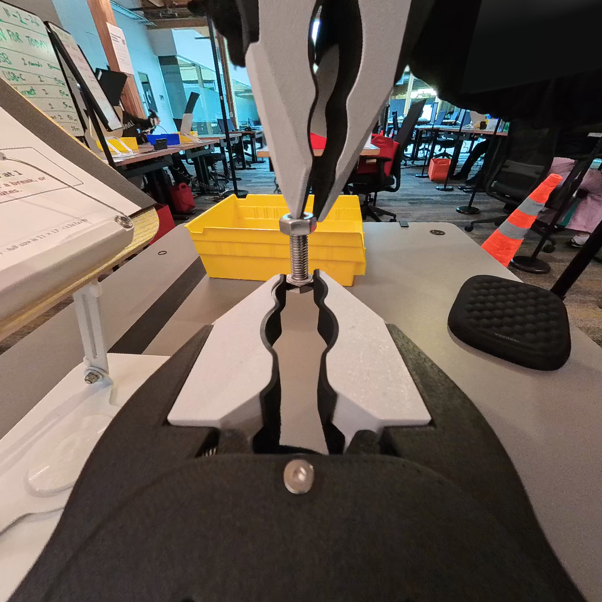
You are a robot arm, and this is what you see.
In terms of depth, which comes first from the camera: pixel x=81, y=429 or pixel x=378, y=281?
Pixel x=81, y=429

Estimate how far from the lens pixel x=252, y=367 is.
0.077m

Depth estimate for pixel x=266, y=206, please.
0.568m

I need to know: is pixel x=189, y=124 nearer the camera than pixel x=295, y=5 is?
No

